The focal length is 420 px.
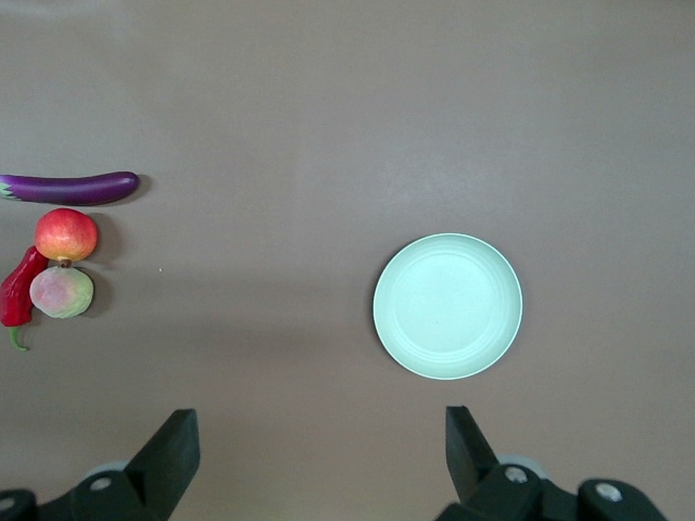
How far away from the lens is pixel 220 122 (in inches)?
25.05

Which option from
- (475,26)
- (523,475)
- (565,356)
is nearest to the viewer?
(523,475)

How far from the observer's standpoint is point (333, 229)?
25.51 inches

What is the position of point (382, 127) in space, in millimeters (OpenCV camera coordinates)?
(49, -203, 632)

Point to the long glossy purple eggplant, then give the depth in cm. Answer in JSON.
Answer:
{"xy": [66, 189], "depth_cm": 62.1}

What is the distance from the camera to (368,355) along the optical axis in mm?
665

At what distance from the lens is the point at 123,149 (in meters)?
0.643

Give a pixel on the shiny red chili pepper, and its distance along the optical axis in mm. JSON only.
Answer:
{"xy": [20, 292], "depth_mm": 618}

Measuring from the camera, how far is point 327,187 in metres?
0.642

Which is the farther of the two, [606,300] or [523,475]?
[606,300]

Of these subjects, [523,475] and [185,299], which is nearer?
[523,475]

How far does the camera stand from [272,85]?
24.78 inches

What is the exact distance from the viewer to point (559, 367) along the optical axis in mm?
660

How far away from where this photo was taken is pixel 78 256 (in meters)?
0.614

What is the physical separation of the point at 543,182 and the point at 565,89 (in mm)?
141

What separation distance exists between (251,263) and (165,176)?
0.188 meters

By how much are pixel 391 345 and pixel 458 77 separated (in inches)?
16.35

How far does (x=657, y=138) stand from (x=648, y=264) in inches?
7.49

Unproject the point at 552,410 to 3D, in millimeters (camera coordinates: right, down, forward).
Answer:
(323, 238, 667)
